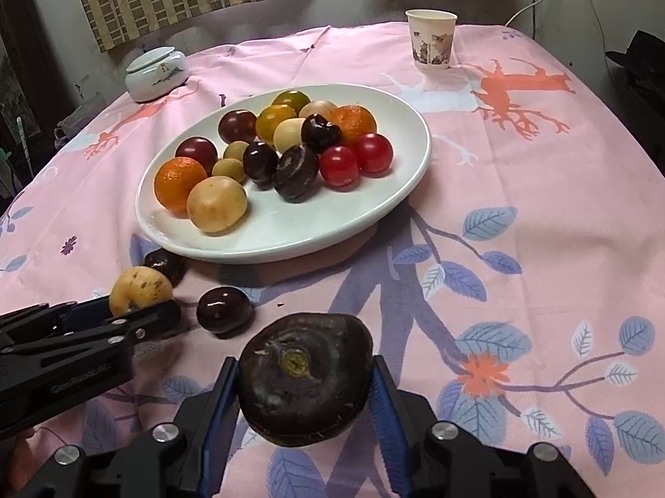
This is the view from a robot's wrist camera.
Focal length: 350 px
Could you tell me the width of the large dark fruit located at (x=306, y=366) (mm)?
41

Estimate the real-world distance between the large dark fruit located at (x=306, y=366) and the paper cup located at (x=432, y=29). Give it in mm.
461

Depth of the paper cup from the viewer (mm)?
350

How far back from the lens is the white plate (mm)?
249

